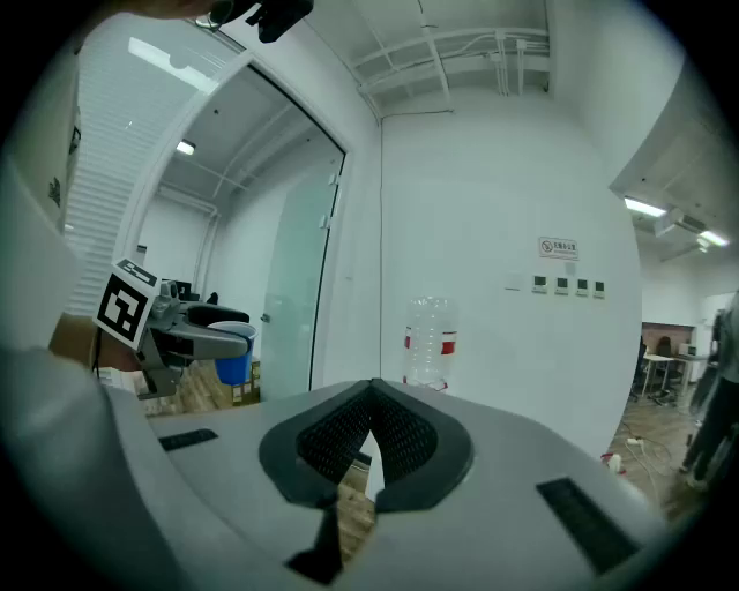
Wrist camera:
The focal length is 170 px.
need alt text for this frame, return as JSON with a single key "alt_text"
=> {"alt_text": "Fisheye wrist-camera view of a gray and black gripper in a white-walled office, with a glass door and a second gripper carrying a fiducial marker on the left"}
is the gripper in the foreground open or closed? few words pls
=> Partly open, tips apart
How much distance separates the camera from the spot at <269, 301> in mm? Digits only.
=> 1469
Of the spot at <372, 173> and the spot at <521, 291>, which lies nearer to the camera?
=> spot at <521, 291>
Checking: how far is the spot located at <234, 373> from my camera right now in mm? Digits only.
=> 185
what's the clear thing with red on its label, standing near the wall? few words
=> Large plastic water bottle
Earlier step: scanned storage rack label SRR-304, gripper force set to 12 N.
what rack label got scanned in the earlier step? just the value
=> SRR-304
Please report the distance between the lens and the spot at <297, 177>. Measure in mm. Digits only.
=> 1756
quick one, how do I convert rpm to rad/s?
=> Multiply the rpm by 2π/60, which is about 0.1047.
